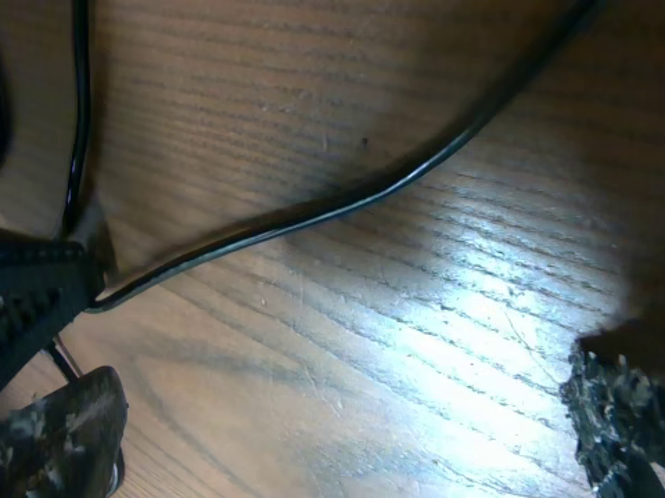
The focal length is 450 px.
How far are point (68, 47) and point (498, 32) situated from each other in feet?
0.417

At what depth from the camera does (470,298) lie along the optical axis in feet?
0.330

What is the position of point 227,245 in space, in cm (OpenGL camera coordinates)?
(-3.0, 0.1, -13.0)

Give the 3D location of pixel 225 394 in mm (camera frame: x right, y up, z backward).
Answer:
(-38, -52, -160)

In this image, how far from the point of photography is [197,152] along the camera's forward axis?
0.126 m

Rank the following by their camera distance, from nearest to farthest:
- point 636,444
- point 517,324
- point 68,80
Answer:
1. point 636,444
2. point 517,324
3. point 68,80

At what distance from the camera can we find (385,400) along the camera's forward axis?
0.405 ft

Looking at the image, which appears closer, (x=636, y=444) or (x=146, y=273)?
(x=636, y=444)

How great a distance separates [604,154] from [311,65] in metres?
0.062

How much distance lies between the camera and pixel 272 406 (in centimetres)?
14.8

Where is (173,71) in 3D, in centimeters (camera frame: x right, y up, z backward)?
(-4.2, 4.8, -12.0)

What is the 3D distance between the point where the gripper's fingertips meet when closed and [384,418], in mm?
36

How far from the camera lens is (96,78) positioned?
0.136 metres

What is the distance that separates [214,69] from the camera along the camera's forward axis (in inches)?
4.47

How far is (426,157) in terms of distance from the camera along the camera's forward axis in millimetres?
95

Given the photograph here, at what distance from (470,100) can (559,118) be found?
0.65 inches

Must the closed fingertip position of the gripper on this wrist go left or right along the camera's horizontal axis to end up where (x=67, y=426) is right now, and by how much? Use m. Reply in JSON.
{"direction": "left", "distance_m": 0.045}

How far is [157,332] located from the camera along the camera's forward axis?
167 mm

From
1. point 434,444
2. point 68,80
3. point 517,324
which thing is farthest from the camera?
point 68,80

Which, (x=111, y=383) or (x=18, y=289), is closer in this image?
(x=111, y=383)

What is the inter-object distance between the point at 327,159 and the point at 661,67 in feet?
0.214

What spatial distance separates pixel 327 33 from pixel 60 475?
0.100 metres

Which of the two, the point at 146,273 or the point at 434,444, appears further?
the point at 146,273

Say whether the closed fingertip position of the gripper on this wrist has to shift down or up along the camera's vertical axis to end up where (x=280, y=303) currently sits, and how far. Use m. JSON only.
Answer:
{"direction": "up", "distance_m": 0.019}

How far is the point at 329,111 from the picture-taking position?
0.102 meters

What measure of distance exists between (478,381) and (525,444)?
0.019 m

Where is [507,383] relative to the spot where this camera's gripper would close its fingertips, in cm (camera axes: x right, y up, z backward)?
(4.0, 0.3, -0.9)
